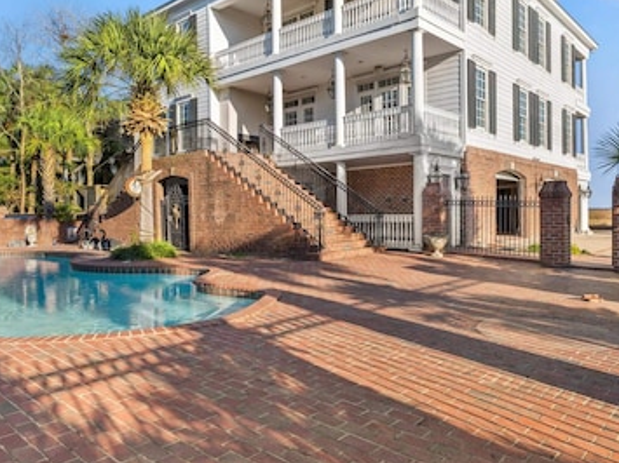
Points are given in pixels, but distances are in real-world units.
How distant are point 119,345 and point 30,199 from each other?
22.0m

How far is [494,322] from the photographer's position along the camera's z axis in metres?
5.54

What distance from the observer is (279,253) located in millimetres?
13070

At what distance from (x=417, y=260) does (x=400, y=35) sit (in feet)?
21.9

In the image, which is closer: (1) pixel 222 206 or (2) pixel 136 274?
(2) pixel 136 274

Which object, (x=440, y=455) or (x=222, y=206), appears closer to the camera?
(x=440, y=455)

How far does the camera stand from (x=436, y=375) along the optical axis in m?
3.87

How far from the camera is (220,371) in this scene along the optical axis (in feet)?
13.6

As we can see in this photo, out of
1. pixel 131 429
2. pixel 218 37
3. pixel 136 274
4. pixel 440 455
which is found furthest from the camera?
pixel 218 37

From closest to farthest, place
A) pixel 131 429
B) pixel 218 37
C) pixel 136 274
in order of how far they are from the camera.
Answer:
pixel 131 429, pixel 136 274, pixel 218 37

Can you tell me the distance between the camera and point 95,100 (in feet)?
49.7

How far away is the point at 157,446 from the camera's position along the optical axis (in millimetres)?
2893

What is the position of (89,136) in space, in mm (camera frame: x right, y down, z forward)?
(-9559, -4253, 22379)

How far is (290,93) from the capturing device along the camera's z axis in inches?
793

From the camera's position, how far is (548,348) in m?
4.49

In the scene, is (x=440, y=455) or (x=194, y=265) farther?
(x=194, y=265)

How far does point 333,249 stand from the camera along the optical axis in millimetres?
12343

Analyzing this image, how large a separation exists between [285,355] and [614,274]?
7.97 m

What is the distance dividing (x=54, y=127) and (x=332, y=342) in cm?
1996

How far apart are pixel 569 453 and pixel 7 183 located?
25.8 m

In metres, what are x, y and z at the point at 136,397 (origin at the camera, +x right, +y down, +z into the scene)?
(-1.20, 1.18, 3.64)

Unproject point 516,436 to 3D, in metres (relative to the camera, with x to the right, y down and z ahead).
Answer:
(1.24, 1.21, 2.80)

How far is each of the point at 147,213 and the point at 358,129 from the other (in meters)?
7.54
